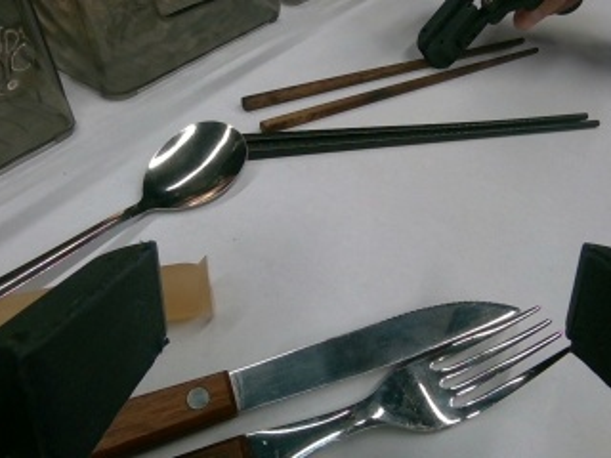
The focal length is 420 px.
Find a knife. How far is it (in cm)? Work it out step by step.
Location: (201, 403)
Edges: (296, 352), (309, 390)
Size in the image = sqrt((309 - 296)^2 + (390 - 352)^2) = 40 px
Physical size ≈ 1.2 cm
Depth = focal length * physical size / size in the image = 420 * 1.2 / 40 = 12.6 cm
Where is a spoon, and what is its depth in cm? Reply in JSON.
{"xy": [195, 166], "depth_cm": 17.5}
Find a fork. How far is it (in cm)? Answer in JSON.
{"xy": [417, 403], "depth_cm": 12.8}
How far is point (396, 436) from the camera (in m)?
0.124
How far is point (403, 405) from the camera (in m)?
0.127
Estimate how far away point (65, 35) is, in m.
0.195
